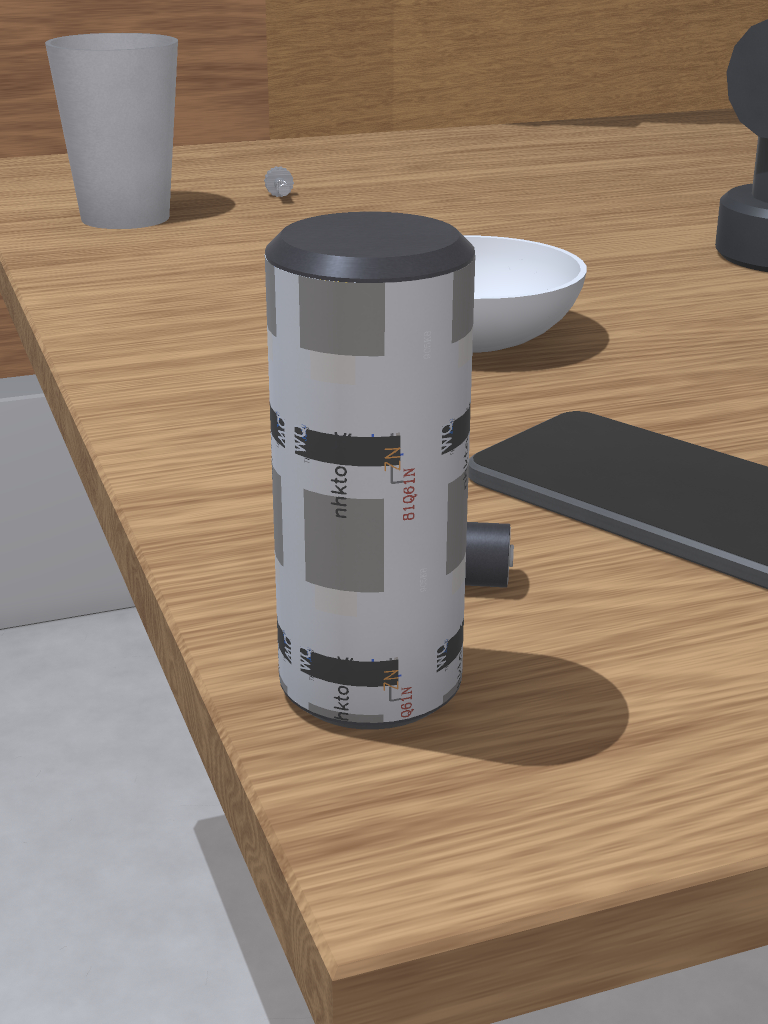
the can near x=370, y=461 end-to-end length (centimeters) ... 13.9
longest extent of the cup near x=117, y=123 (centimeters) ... 12.6
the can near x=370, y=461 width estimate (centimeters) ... 5.2
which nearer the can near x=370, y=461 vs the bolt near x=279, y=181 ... can
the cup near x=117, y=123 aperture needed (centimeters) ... 6.6
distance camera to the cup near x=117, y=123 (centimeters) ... 85.2
